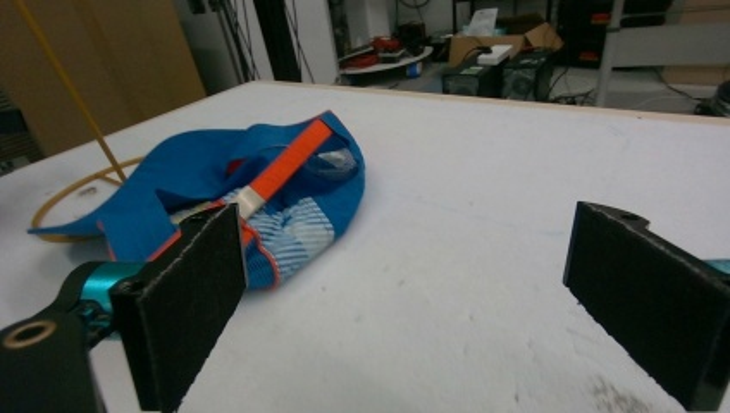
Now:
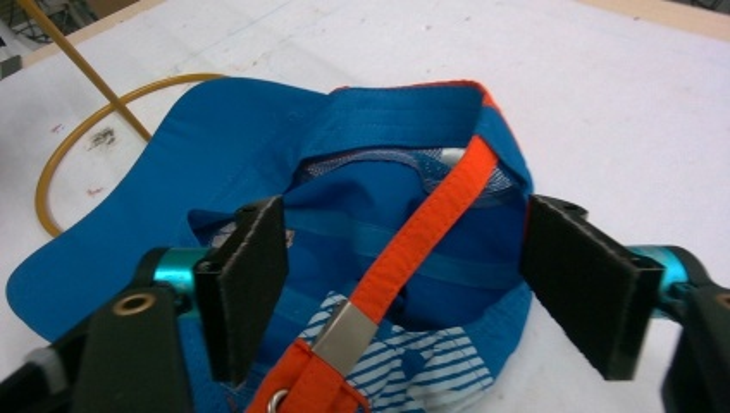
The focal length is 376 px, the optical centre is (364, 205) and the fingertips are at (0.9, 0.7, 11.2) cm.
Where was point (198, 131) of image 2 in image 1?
[162, 163]
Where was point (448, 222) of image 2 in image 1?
[304, 155]
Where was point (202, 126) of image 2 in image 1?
[165, 160]
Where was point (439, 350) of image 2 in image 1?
[299, 208]
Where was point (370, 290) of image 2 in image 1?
[260, 183]
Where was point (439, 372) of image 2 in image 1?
[298, 217]
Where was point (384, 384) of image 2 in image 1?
[269, 230]
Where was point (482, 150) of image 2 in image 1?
[322, 126]
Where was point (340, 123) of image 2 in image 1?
[253, 140]
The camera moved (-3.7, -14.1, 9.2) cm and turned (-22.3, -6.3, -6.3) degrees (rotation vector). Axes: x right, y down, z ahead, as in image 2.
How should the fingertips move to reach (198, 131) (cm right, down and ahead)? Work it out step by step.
Same point in image 1: (162, 163)
Lens distortion: small
Without the rotation = (162, 163) rotated by (22.3, 6.3, 6.3) degrees = (204, -16)
Shift in y = -16 - 131 = -147 px
Pixels from centre = -16 - 205 = -221 px
Depth = (focal length * move down - pixels from centre * move ahead) / shift = (376 * (-14.1) - (-221) * 9.2) / (-147) = (-5301.6 - (-2033.2)) / (-147) = -3268.4 / (-147) = 22.2 cm
Right of the camera = (x - centre x) * depth / focal length = (198 - 364) * 22.2 / 376 = -9.8 cm
Down from the camera = (y - centre y) * depth / focal length = (131 - 205) * 22.2 / 376 = -4.4 cm
Offset = (right, down, depth) - fingertips = (-9.8, -4.4, 22.2) - (0.9, 0.7, 11.2) = (-10.7, -5.1, 11.0) cm
Would closing now pinch that exact spot? no
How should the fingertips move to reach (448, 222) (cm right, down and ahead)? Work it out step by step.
Same point in image 1: (304, 155)
Lens distortion: small
Without the rotation = (304, 155) rotated by (22.3, 6.3, 6.3) degrees = (356, -14)
Shift in y = -14 - 222 = -236 px
Pixels from centre = -14 - 205 = -219 px
Depth = (focal length * move down - pixels from centre * move ahead) / shift = (376 * (-14.1) - (-219) * 9.2) / (-236) = (-5301.6 - (-2014.8)) / (-236) = -3286.8 / (-236) = 13.9 cm
Right of the camera = (x - centre x) * depth / focal length = (448 - 364) * 13.9 / 376 = 3.1 cm
Down from the camera = (y - centre y) * depth / focal length = (222 - 205) * 13.9 / 376 = 0.6 cm
Offset = (right, down, depth) - fingertips = (3.1, 0.6, 13.9) - (0.9, 0.7, 11.2) = (2.2, -0.1, 2.7) cm
Would closing now pinch that exact spot? no
